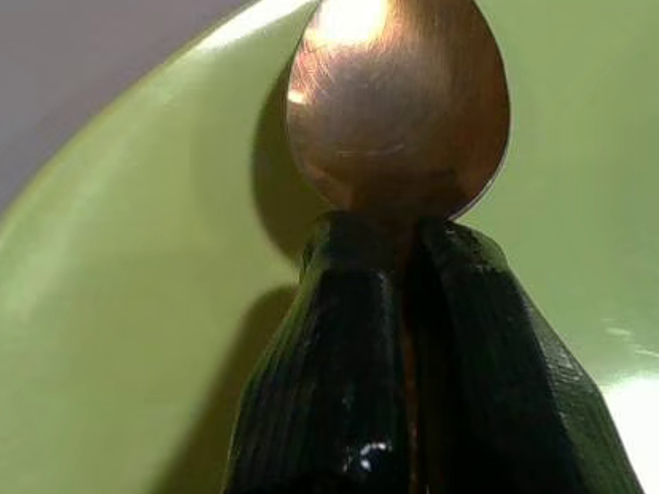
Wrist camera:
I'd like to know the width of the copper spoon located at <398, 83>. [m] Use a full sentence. To grasp the copper spoon located at <398, 83>, the gripper must open about 0.044 metres.
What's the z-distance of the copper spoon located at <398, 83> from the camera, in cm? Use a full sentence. The copper spoon located at <398, 83> has a depth from the camera of 11.7 centimetres.
